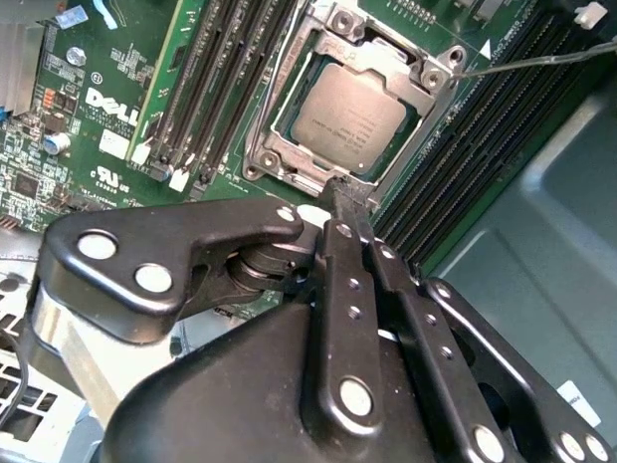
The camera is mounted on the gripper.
**Question:** The cpu cover near x=391, y=59 or the surface at x=365, y=252, which one's closer?
**Answer:** The surface at x=365, y=252.

**Question:** What's the camera depth reading for the surface at x=485, y=423? No need to be exact.
**Answer:** 7 cm.

**Question:** the surface at x=455, y=45 further from lens than the surface at x=41, y=403
Return a boolean.
**Answer:** False

